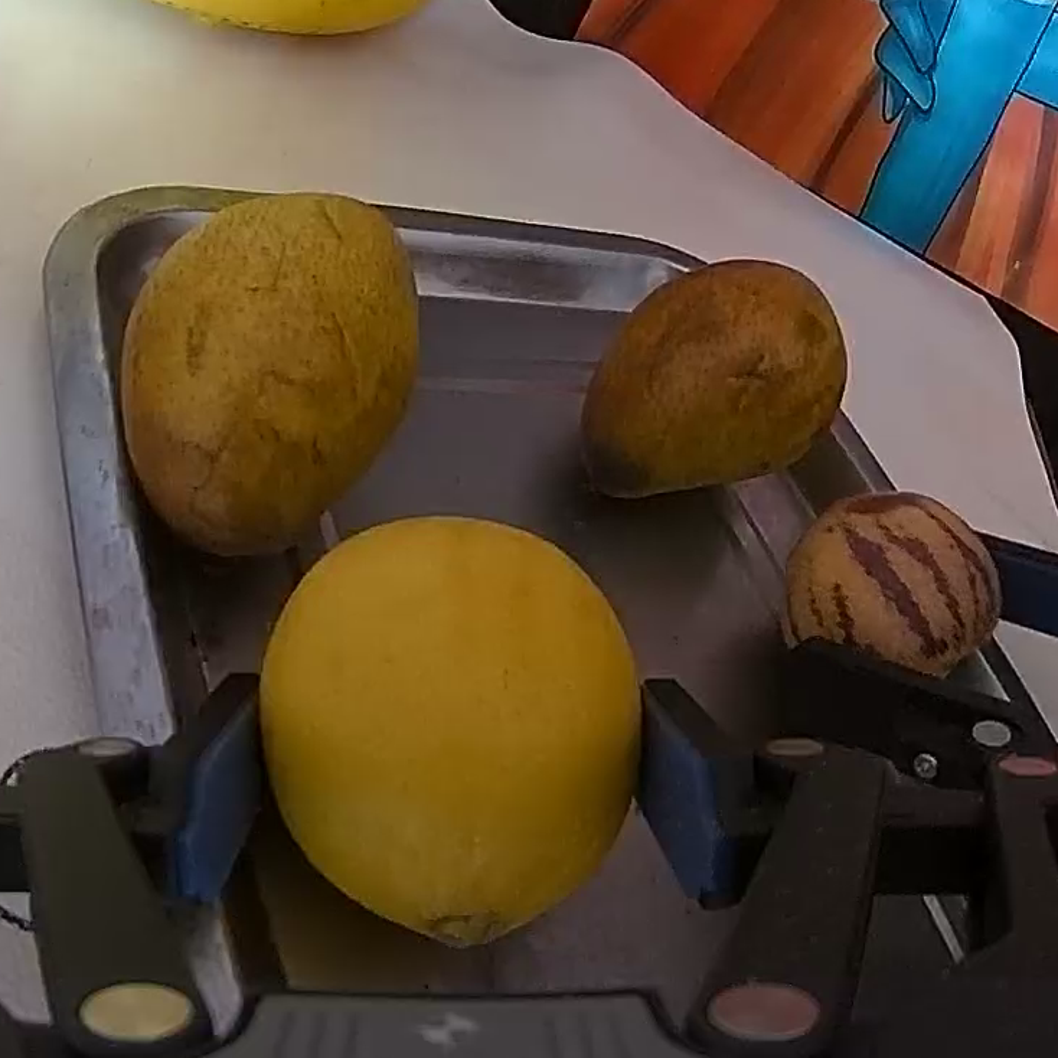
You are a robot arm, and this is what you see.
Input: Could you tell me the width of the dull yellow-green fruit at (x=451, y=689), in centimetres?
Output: ~4.8 cm.
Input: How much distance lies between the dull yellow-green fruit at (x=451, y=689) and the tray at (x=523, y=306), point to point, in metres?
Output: ~0.180 m.
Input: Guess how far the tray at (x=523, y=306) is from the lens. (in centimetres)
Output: ~29.2 cm.
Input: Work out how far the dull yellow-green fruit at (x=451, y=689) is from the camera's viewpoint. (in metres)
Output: ~0.126 m.
